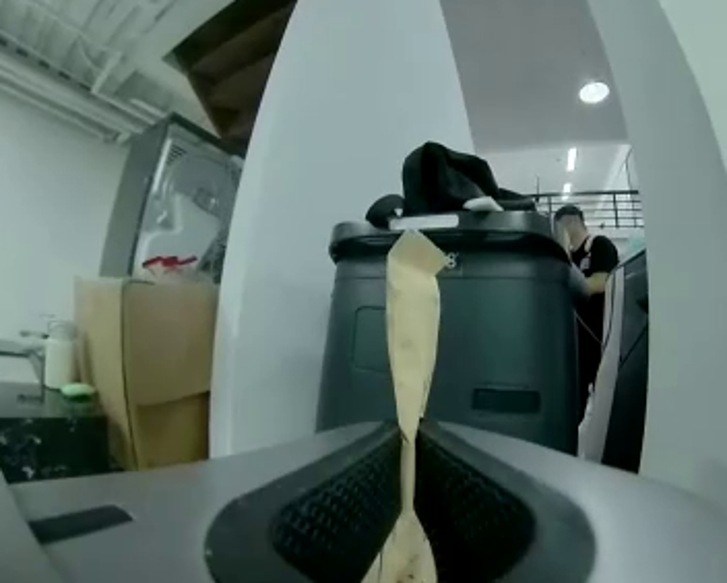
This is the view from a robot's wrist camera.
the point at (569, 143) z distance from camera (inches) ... 202.7
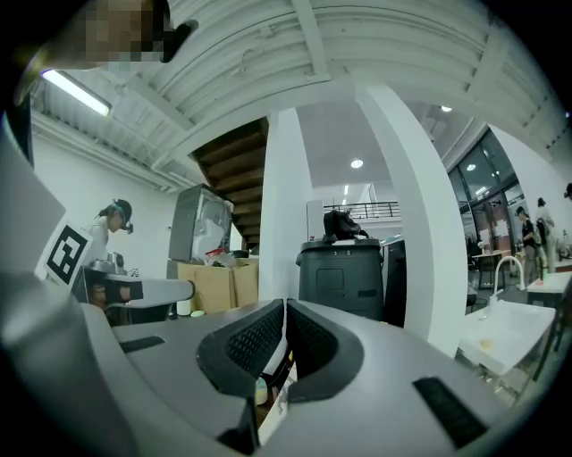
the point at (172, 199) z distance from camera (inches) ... 95.6
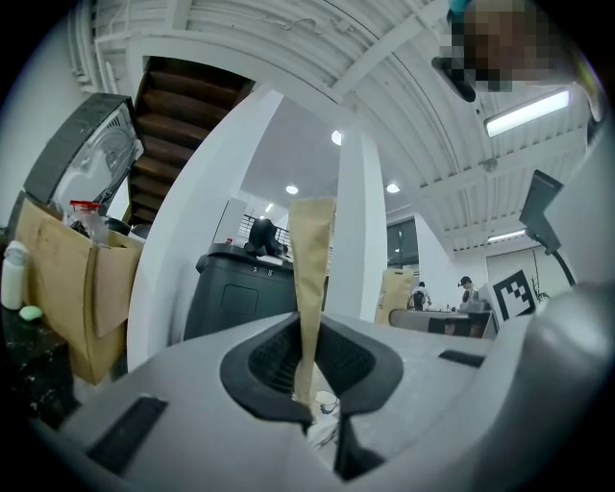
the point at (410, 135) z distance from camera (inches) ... 48.0
